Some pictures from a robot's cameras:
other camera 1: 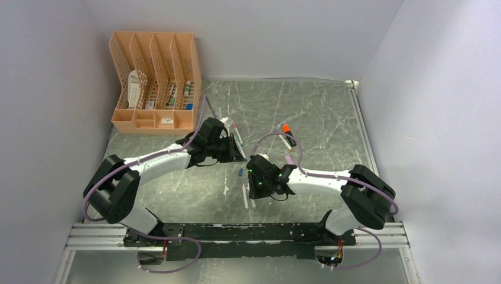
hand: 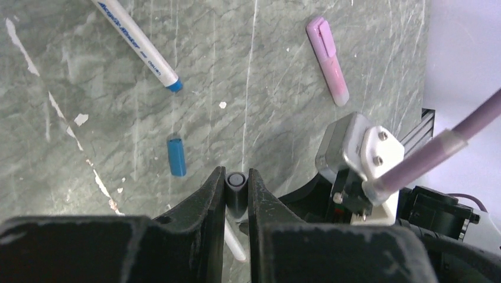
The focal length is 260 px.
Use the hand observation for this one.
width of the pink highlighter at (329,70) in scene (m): 0.022
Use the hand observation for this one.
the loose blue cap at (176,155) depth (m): 0.211
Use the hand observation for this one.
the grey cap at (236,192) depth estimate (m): 0.125
